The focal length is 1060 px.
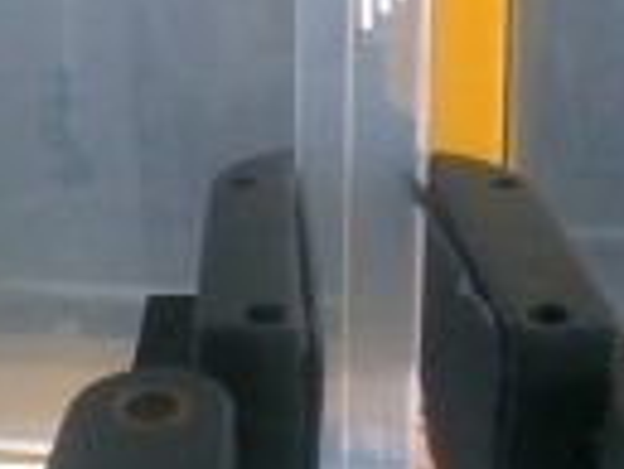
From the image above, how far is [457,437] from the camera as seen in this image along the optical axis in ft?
0.290

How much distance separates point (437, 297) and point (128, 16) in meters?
0.089

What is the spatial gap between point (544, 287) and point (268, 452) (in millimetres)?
24

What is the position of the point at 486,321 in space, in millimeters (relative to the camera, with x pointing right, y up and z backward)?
(13, -6, -79)

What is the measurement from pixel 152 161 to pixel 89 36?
2.2 cm

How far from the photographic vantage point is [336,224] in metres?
0.101

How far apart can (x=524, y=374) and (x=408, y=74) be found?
3.4 cm

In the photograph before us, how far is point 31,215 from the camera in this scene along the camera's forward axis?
6.74 inches

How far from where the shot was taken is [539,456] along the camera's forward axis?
78 millimetres

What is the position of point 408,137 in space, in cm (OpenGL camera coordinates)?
(0.9, 0.9, -9.9)

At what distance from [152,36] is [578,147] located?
94 mm

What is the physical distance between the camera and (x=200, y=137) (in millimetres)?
167

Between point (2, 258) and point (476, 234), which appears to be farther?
point (2, 258)

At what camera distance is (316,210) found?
0.333 feet

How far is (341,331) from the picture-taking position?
0.102 m

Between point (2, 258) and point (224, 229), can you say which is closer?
point (224, 229)

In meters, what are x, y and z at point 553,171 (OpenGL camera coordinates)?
(0.049, 0.013, -0.214)

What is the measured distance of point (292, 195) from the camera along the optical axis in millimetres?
97

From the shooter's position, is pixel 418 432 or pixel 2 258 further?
pixel 2 258

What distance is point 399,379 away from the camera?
102 millimetres
